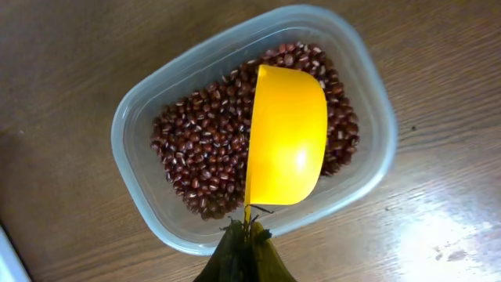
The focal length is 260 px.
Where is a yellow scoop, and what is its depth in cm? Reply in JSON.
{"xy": [290, 112], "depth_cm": 11.4}
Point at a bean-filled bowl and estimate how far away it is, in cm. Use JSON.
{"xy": [182, 126], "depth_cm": 18.3}
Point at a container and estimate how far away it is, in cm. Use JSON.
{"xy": [303, 23], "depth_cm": 14.2}
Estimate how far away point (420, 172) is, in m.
0.205
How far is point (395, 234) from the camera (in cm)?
21.3
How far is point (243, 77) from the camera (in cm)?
17.4
